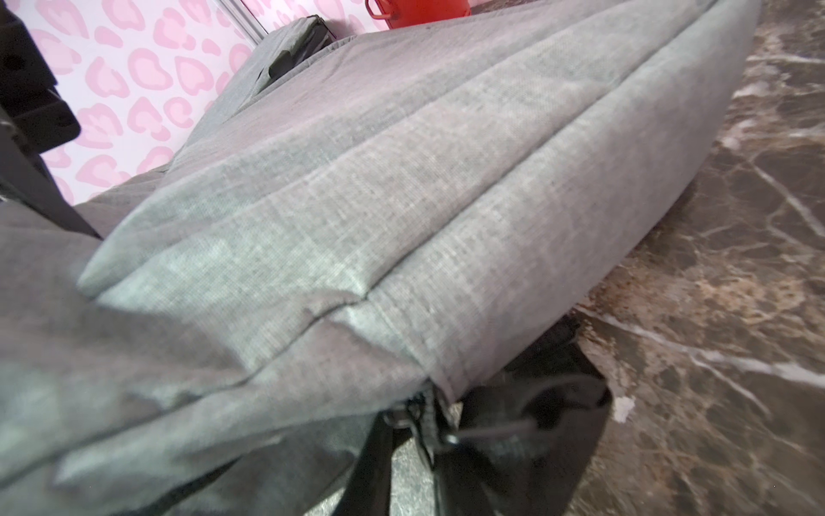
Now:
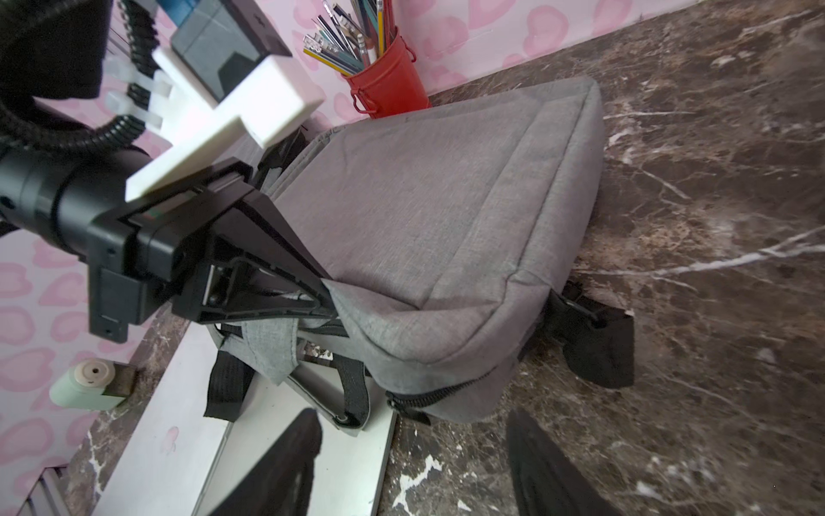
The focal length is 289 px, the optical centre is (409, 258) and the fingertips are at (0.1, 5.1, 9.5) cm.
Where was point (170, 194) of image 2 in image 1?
out of view
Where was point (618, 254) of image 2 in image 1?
[648, 300]
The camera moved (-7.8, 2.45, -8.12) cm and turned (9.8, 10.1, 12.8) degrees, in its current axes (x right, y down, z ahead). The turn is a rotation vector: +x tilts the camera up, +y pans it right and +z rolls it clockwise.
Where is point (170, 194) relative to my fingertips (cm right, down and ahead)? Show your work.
Match in image 1: out of view, so can't triangulate
Depth by eye ≈ 13.7 cm
Right of the camera ≈ -11.4 cm
Down from the camera ≈ -2.9 cm
From the fingertips = (right, down, depth) − fingertips = (-11.4, -2.9, 13.7) − (0.1, 5.1, 9.5) = (-11.5, -8.0, 4.2) cm
If I closed now, would that point be between the fingertips? no
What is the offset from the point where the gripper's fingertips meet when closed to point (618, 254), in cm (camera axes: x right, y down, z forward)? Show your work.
Match in image 1: (648, 300)
Lens distortion: small
Corrected for the turn = (648, 300) rotated by (-9.8, -10.1, -12.8) degrees = (585, 299)
Disparity in y = 299 − 254 = 45 px
Pixels from centre = 299 − 258 = 41 px
Depth = (focal length × move down − pixels from centre × move ahead) / disparity = (289 × 2.45 − 41 × (-8.12)) / 45 = (708.05 − (-332.92)) / 45 = 1040.97 / 45 = 23.1 cm
Right of the camera = (x − centre x) × depth / focal length = (618 − 409) × 23.1 / 289 = 16.7 cm
Down from the camera = (y − centre y) × depth / focal length = (254 − 258) × 23.1 / 289 = -0.3 cm
From the fingertips = (right, down, depth) − fingertips = (16.7, -0.3, 23.1) − (0.1, 5.1, 9.5) = (16.6, -5.4, 13.6) cm
If I closed now, would that point be between the fingertips? no
